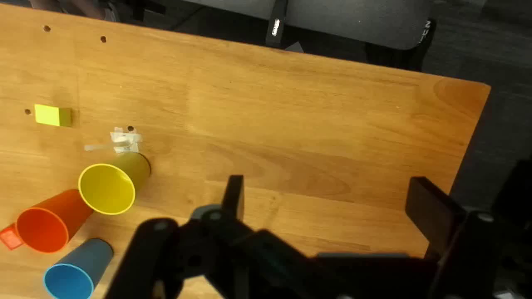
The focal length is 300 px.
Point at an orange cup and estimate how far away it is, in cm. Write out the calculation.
Location: (48, 223)
Edges: (40, 202), (68, 240)
Apparent size = sqrt((68 - 40)^2 + (240 - 202)^2) = 47 px
Actual size ≈ 7.4 cm
Depth = focal length * actual size / apparent size = 300 * 7.4 / 47 = 47.2 cm
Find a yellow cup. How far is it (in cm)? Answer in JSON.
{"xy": [111, 181], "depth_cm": 48.0}
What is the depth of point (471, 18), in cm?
108.5
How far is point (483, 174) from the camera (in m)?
1.256
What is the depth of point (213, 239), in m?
0.108
